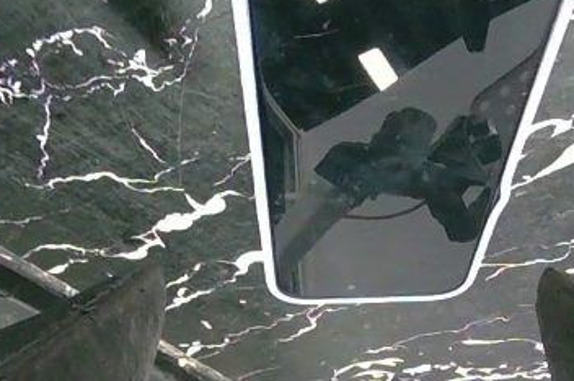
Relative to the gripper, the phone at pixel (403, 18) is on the right.
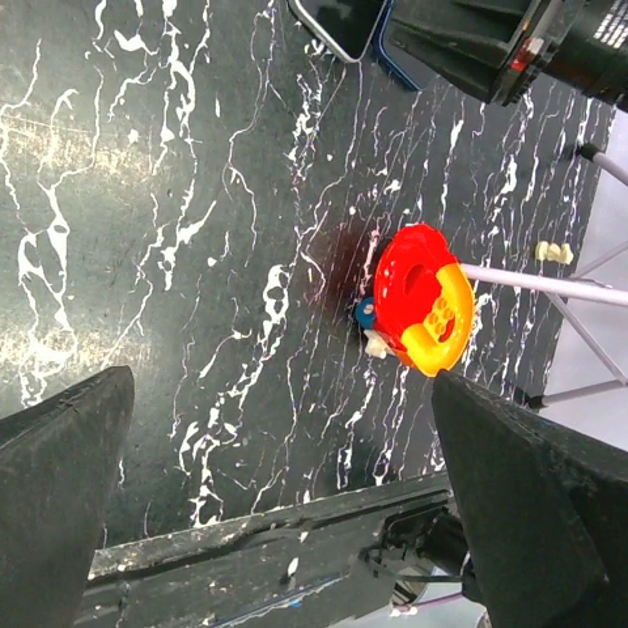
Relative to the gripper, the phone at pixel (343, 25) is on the right.
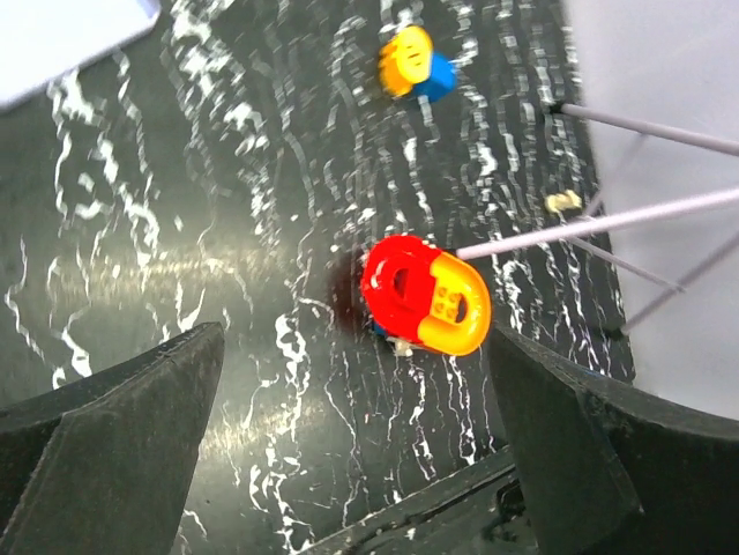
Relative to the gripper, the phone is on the left.
